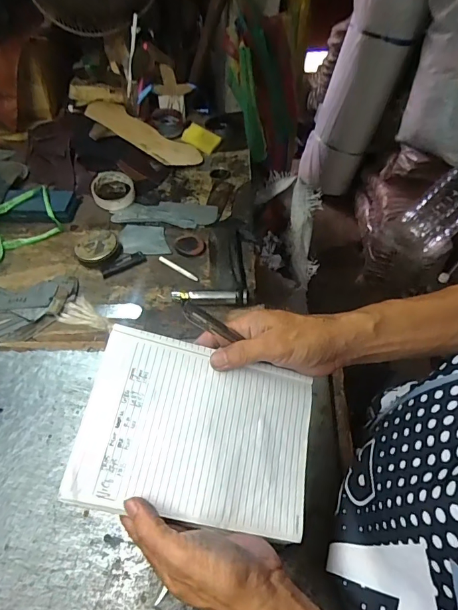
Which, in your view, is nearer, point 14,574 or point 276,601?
point 276,601

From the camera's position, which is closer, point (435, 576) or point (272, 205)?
point (435, 576)

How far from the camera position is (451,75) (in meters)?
1.444

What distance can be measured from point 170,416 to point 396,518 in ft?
0.641

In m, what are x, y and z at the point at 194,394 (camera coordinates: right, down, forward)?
(-0.031, 0.080, 0.367)

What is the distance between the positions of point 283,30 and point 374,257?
3.066ft

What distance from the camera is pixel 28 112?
3.407 ft

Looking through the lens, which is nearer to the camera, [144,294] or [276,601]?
[276,601]

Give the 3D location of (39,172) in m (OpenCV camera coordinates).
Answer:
(-0.418, -0.292, 0.906)

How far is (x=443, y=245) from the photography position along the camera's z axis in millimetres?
1582

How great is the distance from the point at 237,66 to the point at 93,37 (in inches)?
15.45

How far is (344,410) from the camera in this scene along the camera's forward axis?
514 millimetres

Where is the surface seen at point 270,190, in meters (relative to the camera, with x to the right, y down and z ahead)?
(0.108, -0.297, 1.065)

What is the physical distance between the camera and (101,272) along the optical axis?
28.11 inches

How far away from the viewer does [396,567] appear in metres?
0.323

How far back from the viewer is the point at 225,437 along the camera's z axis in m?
0.359

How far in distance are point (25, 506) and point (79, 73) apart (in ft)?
3.481

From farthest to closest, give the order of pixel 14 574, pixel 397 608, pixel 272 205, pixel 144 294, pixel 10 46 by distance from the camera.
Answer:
pixel 272 205 → pixel 10 46 → pixel 144 294 → pixel 14 574 → pixel 397 608

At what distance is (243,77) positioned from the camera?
0.893 meters

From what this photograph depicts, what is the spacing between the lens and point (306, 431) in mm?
385

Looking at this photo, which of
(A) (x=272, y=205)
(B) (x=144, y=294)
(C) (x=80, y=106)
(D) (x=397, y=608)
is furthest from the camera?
(A) (x=272, y=205)

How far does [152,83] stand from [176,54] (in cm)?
49.9

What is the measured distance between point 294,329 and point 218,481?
144 millimetres
